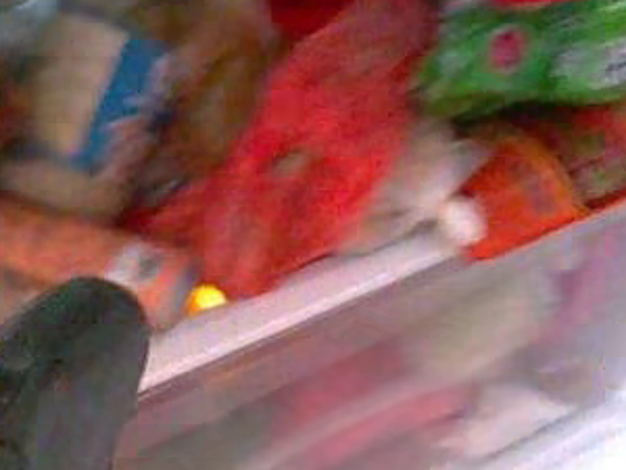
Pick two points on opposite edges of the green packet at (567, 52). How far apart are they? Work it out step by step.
Physical size ≈ 6.3 cm
Opposite edges: (557, 2), (579, 104)
Apparent size = √((579 - 557)² + (104 - 2)²) = 104 px
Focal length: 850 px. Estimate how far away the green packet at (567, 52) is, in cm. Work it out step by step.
Depth = focal length × physical size / apparent size = 850 × 6.3 / 104 = 51.5 cm
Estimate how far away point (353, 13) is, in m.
0.452
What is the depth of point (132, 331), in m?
0.100
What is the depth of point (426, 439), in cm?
66.6
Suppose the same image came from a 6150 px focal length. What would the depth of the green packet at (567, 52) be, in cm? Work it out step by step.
Depth = focal length × physical size / apparent size = 6150 × 6.3 / 104 = 372.5 cm
